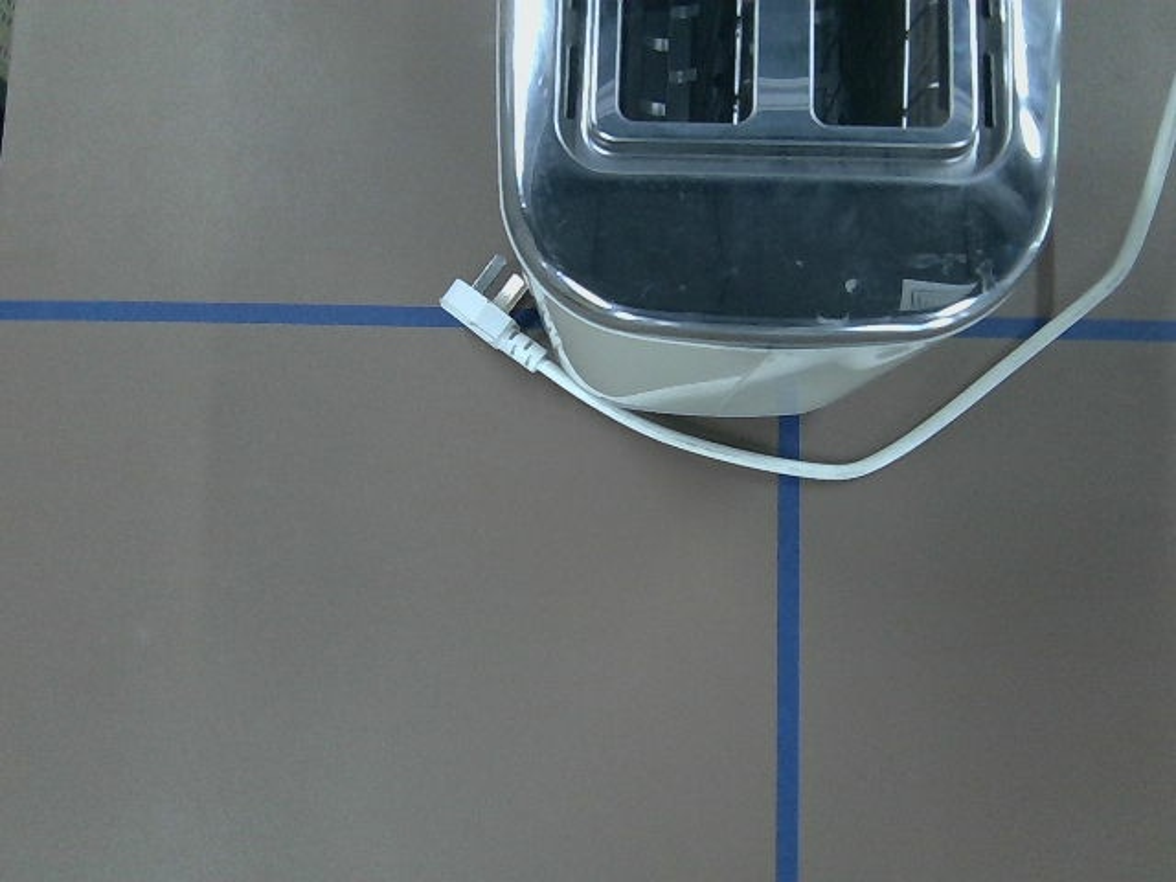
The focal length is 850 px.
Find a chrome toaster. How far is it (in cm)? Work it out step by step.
Pixel: (781, 166)
Endpoints: (502, 207), (1050, 207)
Size in the image = 1050 - 502 = 548 px
Physical size ≈ 14.4 cm
Depth = focal length * physical size / size in the image = 850 * 14.4 / 548 = 22.3 cm
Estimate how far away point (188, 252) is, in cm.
41.6
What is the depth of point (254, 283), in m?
0.41
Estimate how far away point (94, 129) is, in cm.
42.3
